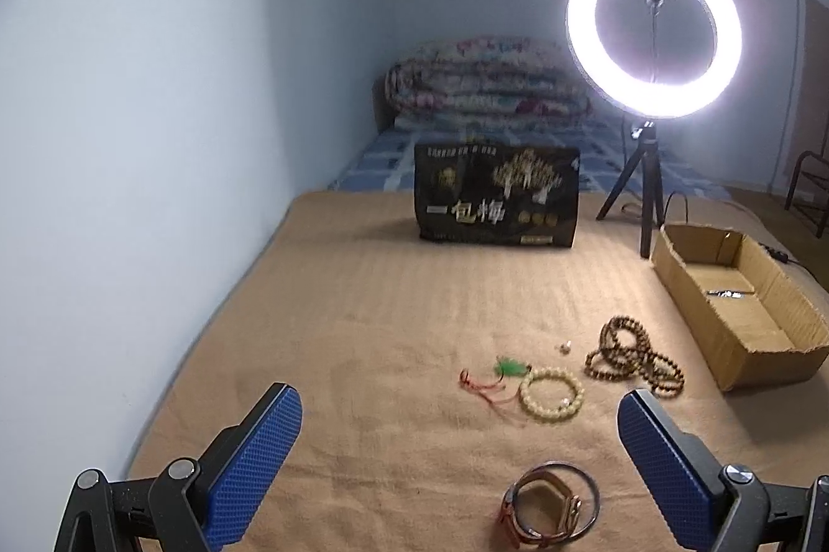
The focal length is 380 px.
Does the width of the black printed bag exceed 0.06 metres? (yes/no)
Yes
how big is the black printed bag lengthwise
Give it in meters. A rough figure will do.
0.24 metres
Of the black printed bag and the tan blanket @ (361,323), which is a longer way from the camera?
The black printed bag
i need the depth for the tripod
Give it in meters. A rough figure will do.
0.40 metres
